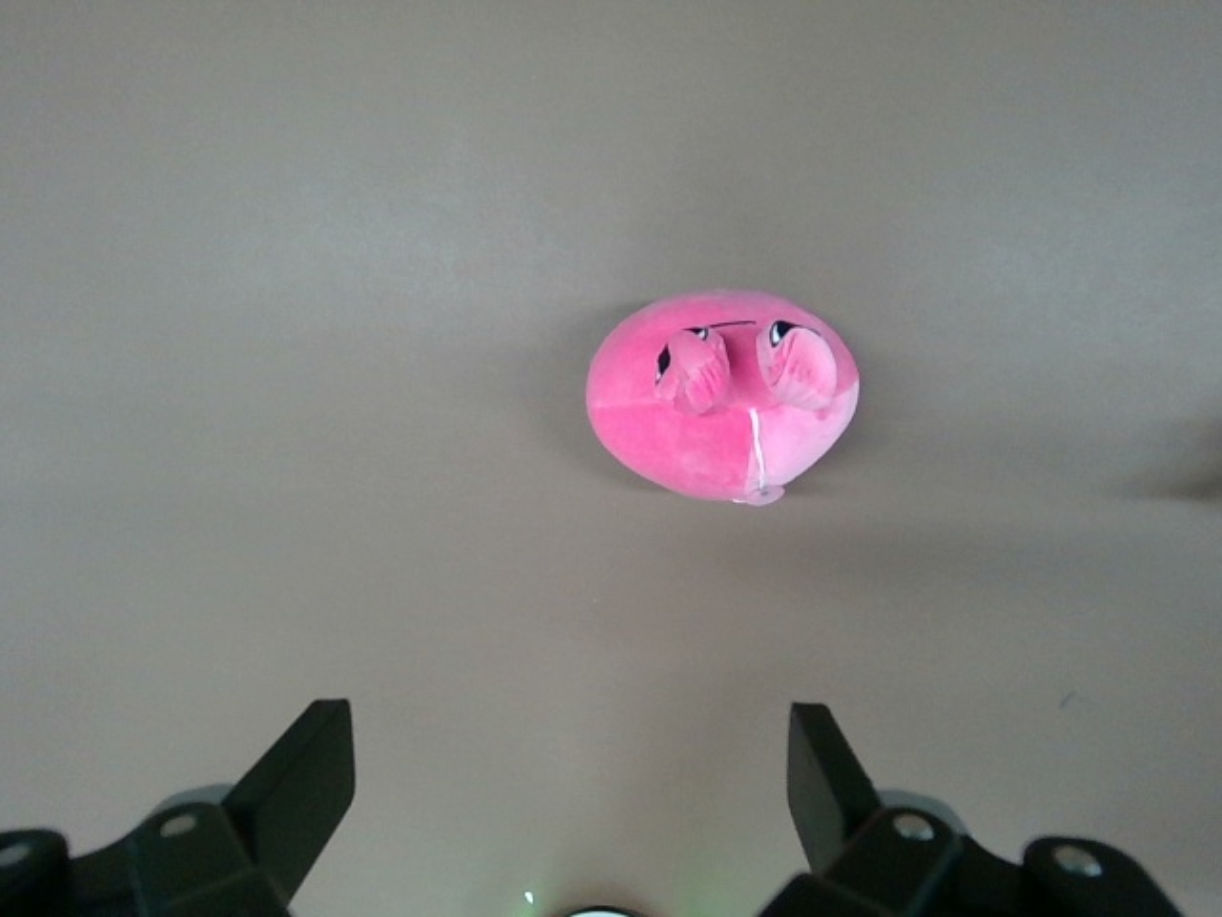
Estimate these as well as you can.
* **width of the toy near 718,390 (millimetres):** 165
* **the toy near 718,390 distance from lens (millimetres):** 441
